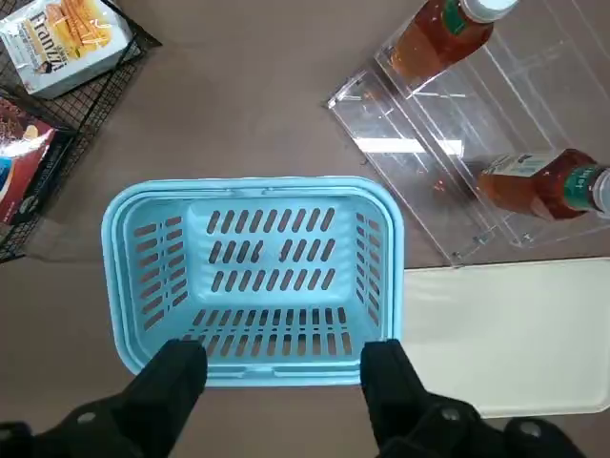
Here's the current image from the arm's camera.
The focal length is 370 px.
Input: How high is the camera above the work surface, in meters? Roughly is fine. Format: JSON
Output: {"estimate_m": 0.56}
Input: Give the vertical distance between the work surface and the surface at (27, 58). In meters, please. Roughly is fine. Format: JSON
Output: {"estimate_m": 0.05}
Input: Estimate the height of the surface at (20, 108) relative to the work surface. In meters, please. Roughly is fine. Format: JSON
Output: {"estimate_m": 0.06}
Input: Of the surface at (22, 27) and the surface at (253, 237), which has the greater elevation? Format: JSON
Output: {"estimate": "surface at (22, 27)"}
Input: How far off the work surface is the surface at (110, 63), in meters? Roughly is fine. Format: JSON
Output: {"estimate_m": 0.04}
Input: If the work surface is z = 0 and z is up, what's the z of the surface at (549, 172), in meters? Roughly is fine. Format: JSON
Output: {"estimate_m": 0.21}
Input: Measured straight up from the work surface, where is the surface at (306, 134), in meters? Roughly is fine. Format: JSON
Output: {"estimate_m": 0.00}
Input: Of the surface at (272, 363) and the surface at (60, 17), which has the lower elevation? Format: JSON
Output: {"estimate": "surface at (60, 17)"}
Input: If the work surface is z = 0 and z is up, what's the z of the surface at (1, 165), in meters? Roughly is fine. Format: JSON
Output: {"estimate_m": 0.06}
